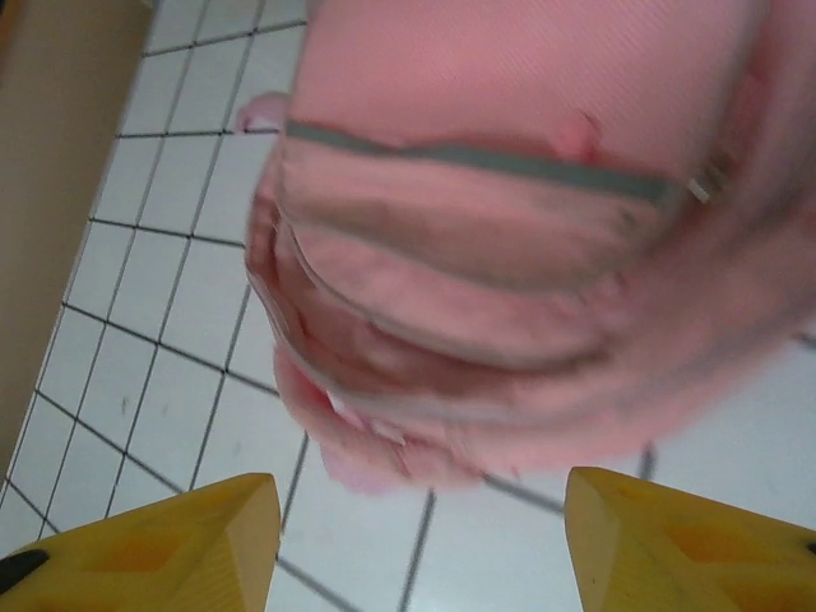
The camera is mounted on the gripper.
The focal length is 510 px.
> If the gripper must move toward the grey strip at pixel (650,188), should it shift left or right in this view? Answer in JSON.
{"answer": "right"}
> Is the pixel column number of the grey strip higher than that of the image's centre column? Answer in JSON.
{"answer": "yes"}
